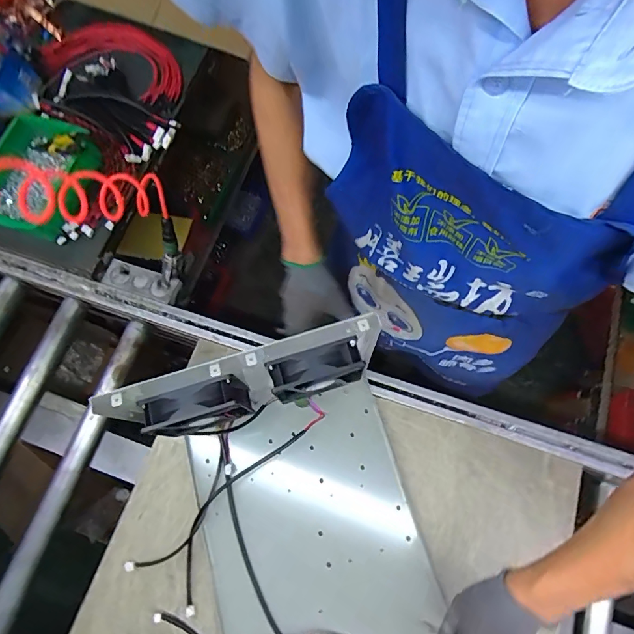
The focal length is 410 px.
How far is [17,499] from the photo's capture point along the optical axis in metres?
1.005

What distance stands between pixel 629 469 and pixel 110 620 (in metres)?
0.855

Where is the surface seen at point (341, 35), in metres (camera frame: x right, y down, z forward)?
(0.017, -0.191, 0.281)

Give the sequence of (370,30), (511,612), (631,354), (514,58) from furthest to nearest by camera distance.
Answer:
(631,354)
(511,612)
(370,30)
(514,58)

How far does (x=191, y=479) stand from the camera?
0.698 m

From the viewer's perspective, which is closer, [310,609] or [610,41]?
[610,41]

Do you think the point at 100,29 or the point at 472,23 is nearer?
the point at 472,23

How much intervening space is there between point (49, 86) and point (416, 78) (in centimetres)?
102.8

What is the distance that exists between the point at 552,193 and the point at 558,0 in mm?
93

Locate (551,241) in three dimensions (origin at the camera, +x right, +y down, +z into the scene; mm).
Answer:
(154, -50, 271)

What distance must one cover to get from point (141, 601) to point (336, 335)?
0.525m

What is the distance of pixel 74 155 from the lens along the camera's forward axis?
812mm

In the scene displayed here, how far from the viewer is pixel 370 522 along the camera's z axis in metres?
0.660

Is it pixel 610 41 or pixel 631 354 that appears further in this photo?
pixel 631 354

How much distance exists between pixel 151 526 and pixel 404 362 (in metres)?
0.654

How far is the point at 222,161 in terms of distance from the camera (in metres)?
1.297

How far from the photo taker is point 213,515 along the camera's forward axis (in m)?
0.662

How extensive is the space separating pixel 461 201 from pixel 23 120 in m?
0.960

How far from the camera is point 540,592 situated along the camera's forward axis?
416 mm

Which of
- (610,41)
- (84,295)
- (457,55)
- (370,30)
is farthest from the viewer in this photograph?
(84,295)

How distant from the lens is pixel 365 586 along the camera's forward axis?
62.4 centimetres

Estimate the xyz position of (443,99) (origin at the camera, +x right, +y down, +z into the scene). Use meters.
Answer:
(0.072, -0.124, 0.236)

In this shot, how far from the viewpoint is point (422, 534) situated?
65.4cm
